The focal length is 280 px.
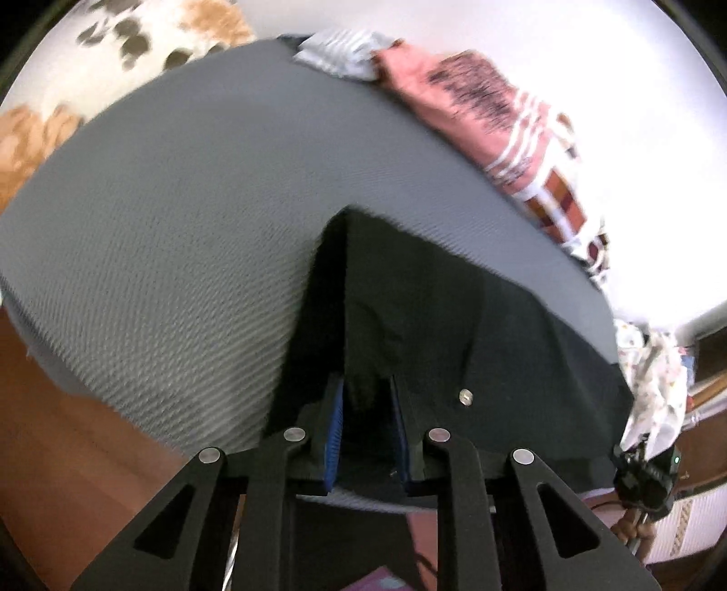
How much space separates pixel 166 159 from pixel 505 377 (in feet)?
1.094

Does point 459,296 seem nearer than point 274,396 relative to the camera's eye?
No

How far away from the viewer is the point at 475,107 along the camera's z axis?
13.76 inches

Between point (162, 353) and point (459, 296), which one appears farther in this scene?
point (459, 296)

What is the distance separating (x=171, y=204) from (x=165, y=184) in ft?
0.079

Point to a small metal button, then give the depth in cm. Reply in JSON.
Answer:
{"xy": [466, 396], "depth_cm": 17.2}

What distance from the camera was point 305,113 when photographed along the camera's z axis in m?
0.270

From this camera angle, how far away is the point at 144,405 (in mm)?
117

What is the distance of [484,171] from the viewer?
42.6 centimetres

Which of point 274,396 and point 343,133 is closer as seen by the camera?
point 274,396

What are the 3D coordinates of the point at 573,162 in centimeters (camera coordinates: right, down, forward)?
(42.1, -29.2, 39.0)

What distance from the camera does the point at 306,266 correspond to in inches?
7.90

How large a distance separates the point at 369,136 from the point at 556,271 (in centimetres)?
42.5

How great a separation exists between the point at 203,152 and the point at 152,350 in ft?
0.574

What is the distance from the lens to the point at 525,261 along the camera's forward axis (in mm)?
384

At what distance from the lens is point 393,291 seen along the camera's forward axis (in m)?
0.171

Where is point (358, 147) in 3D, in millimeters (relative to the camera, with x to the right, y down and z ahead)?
(-7, -183, 286)

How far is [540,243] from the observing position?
451 millimetres
